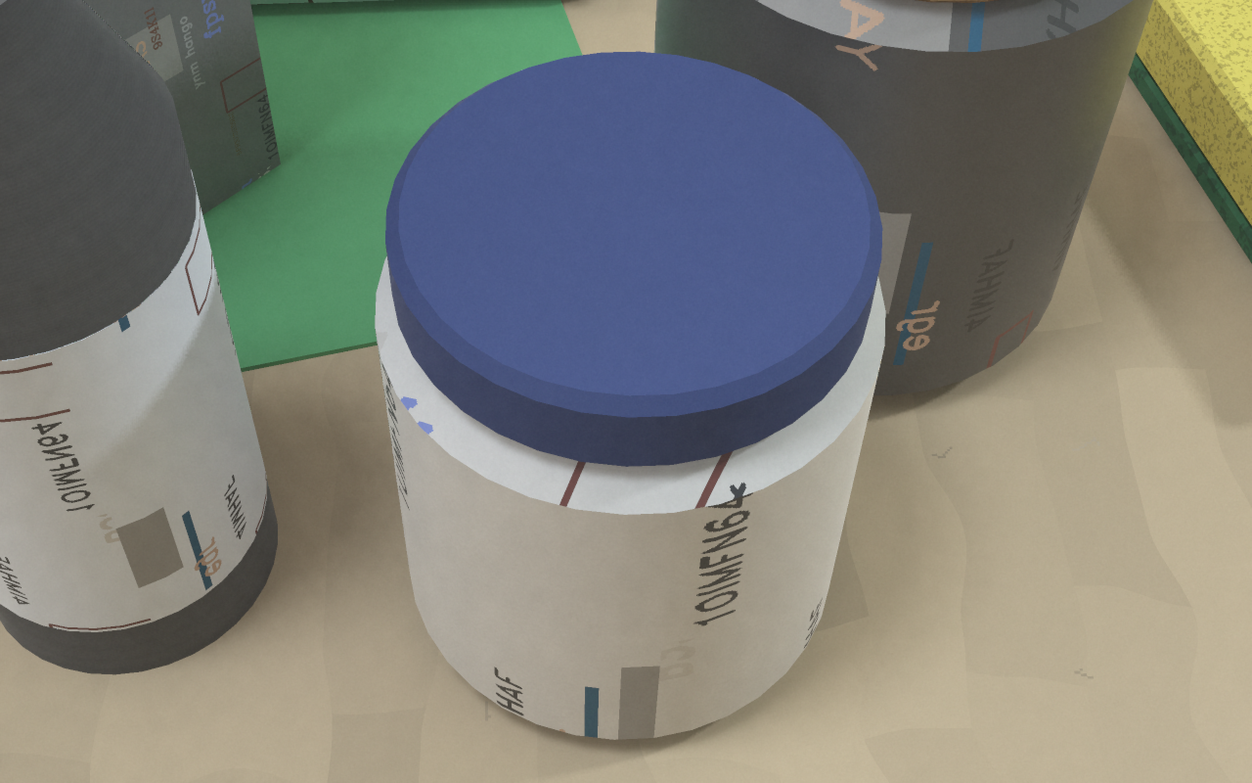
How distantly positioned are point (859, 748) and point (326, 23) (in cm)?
21.5

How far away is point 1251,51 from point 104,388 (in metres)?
0.254

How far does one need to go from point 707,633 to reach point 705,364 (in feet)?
0.186

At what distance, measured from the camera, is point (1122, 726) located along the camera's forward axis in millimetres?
297

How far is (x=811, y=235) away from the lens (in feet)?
0.780

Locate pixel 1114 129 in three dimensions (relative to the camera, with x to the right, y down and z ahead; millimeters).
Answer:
(112, -60, 389)

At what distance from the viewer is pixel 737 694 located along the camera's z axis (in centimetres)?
28.5

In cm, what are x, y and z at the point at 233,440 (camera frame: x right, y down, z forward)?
(-6.4, 0.8, 27.8)

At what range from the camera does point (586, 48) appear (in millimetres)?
401

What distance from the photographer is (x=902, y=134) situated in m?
0.276

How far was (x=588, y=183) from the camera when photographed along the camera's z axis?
0.797 feet

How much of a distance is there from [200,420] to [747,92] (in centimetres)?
9.8

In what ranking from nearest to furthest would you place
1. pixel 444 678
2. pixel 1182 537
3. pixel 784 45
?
pixel 784 45 → pixel 444 678 → pixel 1182 537

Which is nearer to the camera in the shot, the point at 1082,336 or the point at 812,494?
the point at 812,494

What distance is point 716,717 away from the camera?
288 mm

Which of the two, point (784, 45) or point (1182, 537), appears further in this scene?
point (1182, 537)

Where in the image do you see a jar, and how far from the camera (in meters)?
[627, 385], 0.221 meters

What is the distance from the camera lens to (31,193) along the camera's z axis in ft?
0.706
